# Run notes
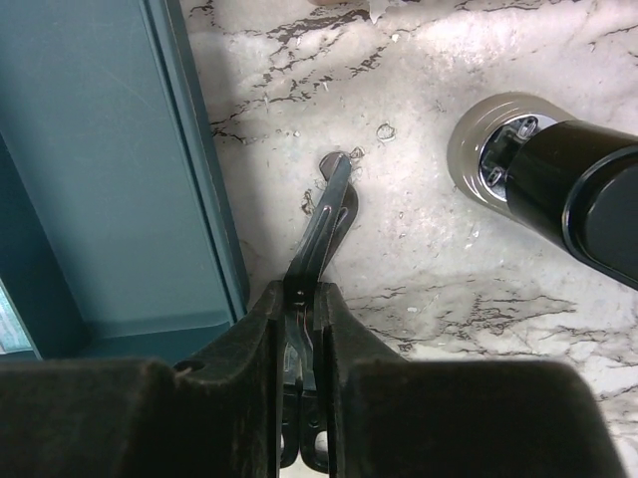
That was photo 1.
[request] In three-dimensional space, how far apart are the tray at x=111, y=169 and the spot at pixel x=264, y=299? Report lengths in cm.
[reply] ~7.2 cm
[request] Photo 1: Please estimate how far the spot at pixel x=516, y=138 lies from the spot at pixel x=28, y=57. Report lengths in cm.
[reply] ~15.5 cm
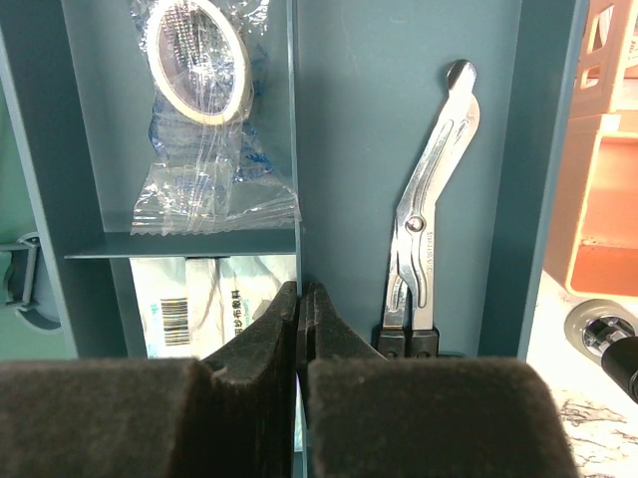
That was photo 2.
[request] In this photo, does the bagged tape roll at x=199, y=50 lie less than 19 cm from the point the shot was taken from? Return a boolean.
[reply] true
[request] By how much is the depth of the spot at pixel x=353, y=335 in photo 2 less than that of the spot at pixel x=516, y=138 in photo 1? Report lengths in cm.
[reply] 2.3 cm
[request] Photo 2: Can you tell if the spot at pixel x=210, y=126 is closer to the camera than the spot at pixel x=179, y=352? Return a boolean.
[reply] true
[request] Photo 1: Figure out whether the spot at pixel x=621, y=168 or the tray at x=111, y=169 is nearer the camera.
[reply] the spot at pixel x=621, y=168
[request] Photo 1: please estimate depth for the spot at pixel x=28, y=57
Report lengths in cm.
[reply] ~12.4 cm
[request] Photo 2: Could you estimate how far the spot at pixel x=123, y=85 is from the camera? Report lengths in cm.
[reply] ~13.0 cm
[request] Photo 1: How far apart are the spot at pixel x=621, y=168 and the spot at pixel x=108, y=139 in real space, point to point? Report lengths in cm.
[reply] ~14.4 cm
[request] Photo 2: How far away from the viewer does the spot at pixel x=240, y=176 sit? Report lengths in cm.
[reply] ~13.5 cm
